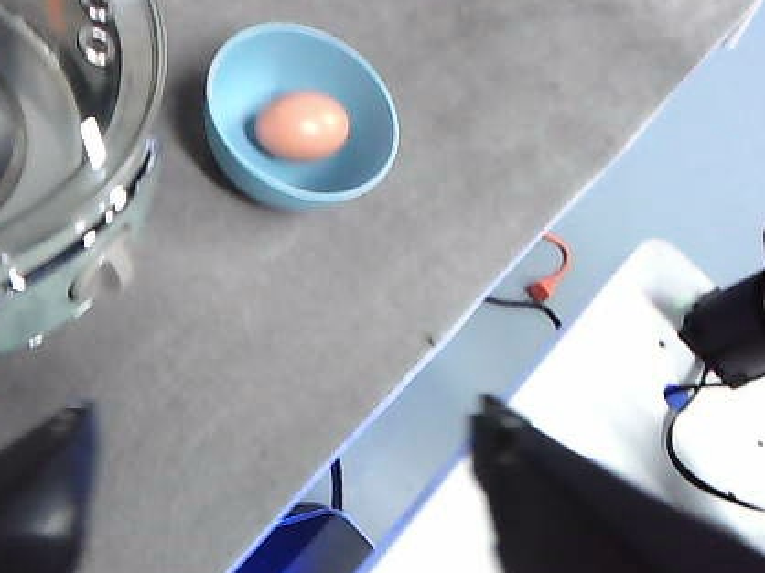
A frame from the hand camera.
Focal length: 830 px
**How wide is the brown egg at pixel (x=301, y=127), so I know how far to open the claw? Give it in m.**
Something like 0.054 m.

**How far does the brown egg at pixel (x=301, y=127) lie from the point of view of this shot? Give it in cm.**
Depth: 48.1 cm.

